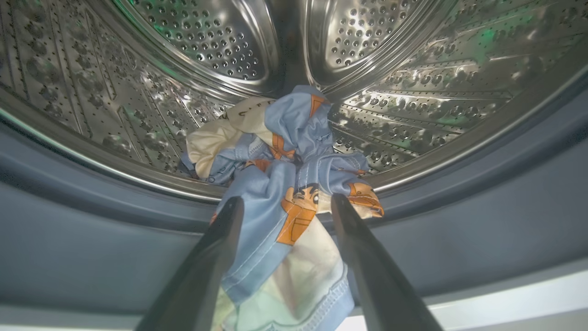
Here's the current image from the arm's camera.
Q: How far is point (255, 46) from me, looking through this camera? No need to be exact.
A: roughly 0.34 m
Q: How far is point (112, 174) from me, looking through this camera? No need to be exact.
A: roughly 0.15 m
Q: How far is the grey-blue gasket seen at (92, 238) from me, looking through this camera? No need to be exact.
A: roughly 0.12 m
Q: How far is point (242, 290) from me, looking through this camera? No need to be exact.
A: roughly 0.14 m
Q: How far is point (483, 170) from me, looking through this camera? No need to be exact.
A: roughly 0.14 m
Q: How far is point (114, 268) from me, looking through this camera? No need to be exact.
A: roughly 0.12 m
